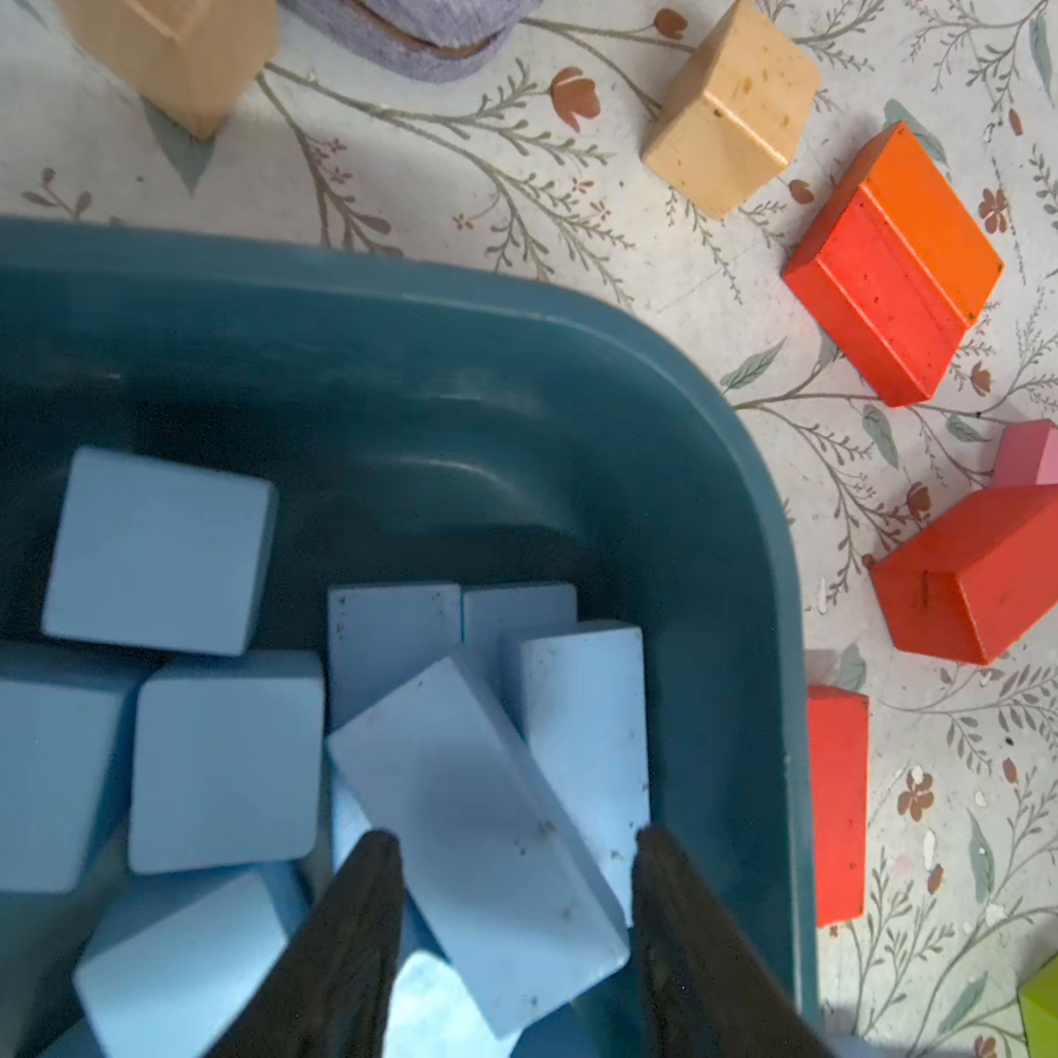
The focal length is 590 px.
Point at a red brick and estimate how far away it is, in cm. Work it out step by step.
Pixel: (869, 294)
Edges: (825, 331), (968, 213)
Span in the image = √((968 − 825)² + (331 − 213)²) = 185 px
Physical span ≈ 5.8 cm
Depth = focal length × physical span / span in the image = 590 × 5.8 / 185 = 18.5 cm
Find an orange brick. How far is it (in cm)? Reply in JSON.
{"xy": [933, 230], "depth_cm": 17.7}
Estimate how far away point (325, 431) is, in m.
0.13
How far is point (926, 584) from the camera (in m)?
0.17
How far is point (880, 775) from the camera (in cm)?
18.6
